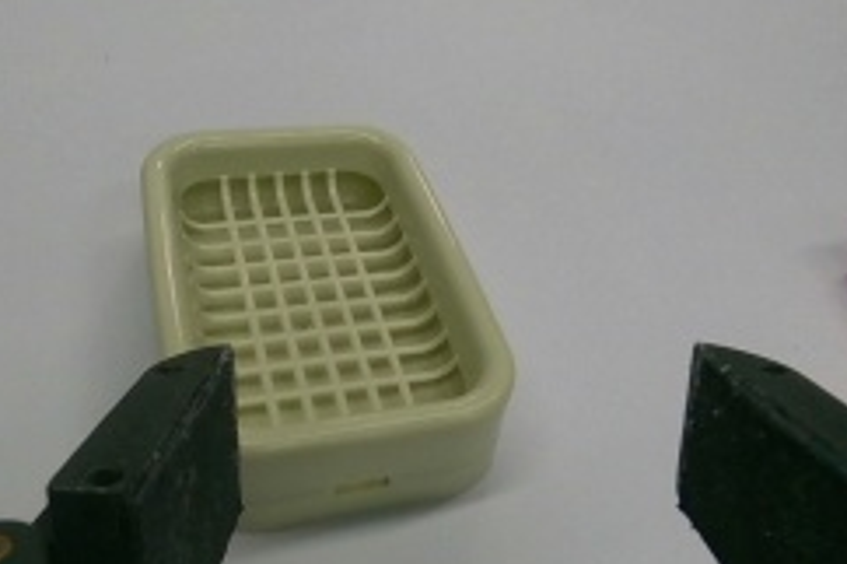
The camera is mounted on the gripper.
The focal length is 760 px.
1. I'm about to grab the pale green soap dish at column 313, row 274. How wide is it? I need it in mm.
Maybe 85mm.
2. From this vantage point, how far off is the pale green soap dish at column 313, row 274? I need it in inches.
It's about 9.2in away.
